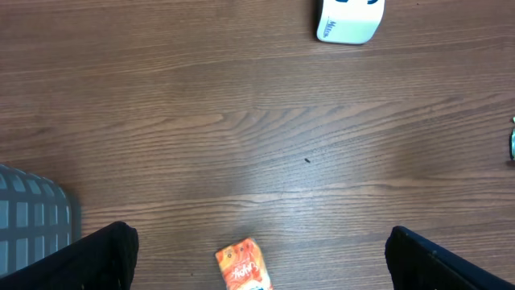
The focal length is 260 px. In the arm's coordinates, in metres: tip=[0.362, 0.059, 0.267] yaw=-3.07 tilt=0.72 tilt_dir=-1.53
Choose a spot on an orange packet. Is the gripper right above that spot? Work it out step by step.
Orange packet: at (240, 258)
Spot straight below the gripper: (251, 222)
Error right in the image ≈ -0.014 m
Error up in the image ≈ -0.043 m
Image right, in the arm's axes = (cos(yaw), sin(yaw)) = (cos(-3.07), sin(-3.07)) = (-0.997, -0.072)
Image up, in the arm's axes = (-sin(yaw), cos(yaw)) = (0.072, -0.997)
Move = error right × image right + error up × image up = -0.014 × (-0.997, -0.072) + (-0.043) × (0.072, -0.997) = (0.011, 0.044) m
Goal = tip + move = (0.362, 0.059) + (0.011, 0.044) = (0.373, 0.103) m
Length of the move = √(0.011² + 0.044²) = 0.045 m
Lined up (within 0.02 m)? 0.045 ≥ 0.02, so no
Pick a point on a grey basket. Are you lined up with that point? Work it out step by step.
Grey basket: at (38, 232)
Spot straight below the gripper: (251, 222)
Error right in the image ≈ -0.208 m
Error up in the image ≈ -0.010 m
Image right, in the arm's axes = (cos(yaw), sin(yaw)) = (cos(-3.07), sin(-3.07)) = (-0.997, -0.072)
Image up, in the arm's axes = (-sin(yaw), cos(yaw)) = (0.072, -0.997)
Move = error right × image right + error up × image up = -0.208 × (-0.997, -0.072) + (-0.010) × (0.072, -0.997) = (0.207, 0.025) m
Goal = tip + move = (0.362, 0.059) + (0.207, 0.025) = (0.569, 0.084) m
Length of the move = √(0.207² + 0.025²) = 0.209 m
Lined up (within 0.02 m)? 0.209 ≥ 0.02, so no
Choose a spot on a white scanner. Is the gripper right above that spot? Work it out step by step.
White scanner: at (349, 17)
Spot straight below the gripper: (251, 222)
Error right in the image ≈ 0.137 m
Error up in the image ≈ 0.291 m
Image right, in the arm's axes = (cos(yaw), sin(yaw)) = (cos(-3.07), sin(-3.07)) = (-0.997, -0.072)
Image up, in the arm's axes = (-sin(yaw), cos(yaw)) = (0.072, -0.997)
Move = error right × image right + error up × image up = 0.137 × (-0.997, -0.072) + 0.291 × (0.072, -0.997) = (-0.116, -0.300) m
Goal = tip + move = (0.362, 0.059) + (-0.116, -0.300) = (0.246, -0.241) m
Length of the move = √((-0.116)² + (-0.300)²) = 0.322 m
Lined up (within 0.02 m)? 0.322 ≥ 0.02, so no
